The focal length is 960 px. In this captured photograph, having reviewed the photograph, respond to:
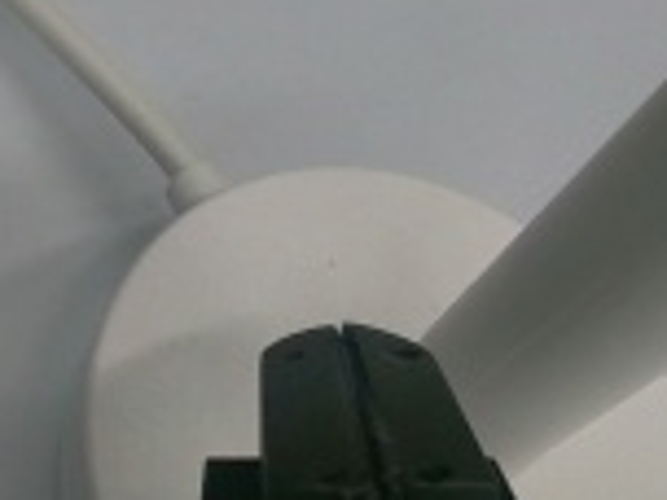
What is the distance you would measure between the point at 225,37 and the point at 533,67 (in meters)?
0.080

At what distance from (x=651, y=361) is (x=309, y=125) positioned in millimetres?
122

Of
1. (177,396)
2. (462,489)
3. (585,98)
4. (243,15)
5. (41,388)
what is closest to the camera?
(462,489)

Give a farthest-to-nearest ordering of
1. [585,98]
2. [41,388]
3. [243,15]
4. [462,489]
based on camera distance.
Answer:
[585,98]
[243,15]
[41,388]
[462,489]

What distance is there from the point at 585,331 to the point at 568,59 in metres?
0.169

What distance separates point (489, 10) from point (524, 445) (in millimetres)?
175

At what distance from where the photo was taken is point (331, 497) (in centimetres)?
7.5

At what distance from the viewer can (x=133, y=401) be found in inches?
5.00

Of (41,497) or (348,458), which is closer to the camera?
(348,458)

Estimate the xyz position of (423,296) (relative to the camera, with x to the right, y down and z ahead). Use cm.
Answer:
(1.4, 0.8, 15.4)

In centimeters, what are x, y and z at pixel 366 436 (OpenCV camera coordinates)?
(0.3, 1.7, 8.4)

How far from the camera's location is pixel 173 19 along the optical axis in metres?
0.212

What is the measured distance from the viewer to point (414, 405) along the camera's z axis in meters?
0.088

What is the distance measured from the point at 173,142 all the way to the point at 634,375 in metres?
0.097

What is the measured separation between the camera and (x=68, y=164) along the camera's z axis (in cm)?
18.1

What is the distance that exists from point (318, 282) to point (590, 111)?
12.5 cm

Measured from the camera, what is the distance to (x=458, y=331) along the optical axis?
0.097 metres

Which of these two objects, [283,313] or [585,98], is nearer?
[283,313]

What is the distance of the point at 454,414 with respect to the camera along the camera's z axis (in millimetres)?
86

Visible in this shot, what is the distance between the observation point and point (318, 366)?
0.319 ft

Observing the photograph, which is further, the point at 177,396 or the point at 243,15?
the point at 243,15

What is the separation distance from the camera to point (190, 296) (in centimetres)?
13.9

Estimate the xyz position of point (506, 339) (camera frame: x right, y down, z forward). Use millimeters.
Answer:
(16, 9, 90)
